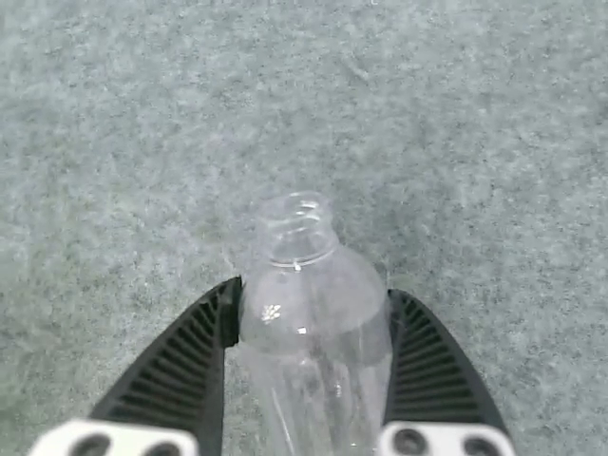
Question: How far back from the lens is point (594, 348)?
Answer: 219 millimetres.

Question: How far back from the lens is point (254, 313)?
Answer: 139 millimetres.

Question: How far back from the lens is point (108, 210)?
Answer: 239 millimetres.

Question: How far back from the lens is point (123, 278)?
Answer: 228 millimetres.

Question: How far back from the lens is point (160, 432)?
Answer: 76 millimetres.

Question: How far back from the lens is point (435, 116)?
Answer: 264 millimetres.

